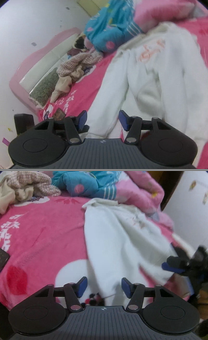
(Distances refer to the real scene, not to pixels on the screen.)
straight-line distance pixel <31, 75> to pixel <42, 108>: 48.2 cm
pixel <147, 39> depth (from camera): 39.0 cm
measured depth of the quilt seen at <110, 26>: 57.0 cm
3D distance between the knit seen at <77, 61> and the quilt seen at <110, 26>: 34.7 cm
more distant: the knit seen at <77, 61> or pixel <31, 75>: pixel <31, 75>
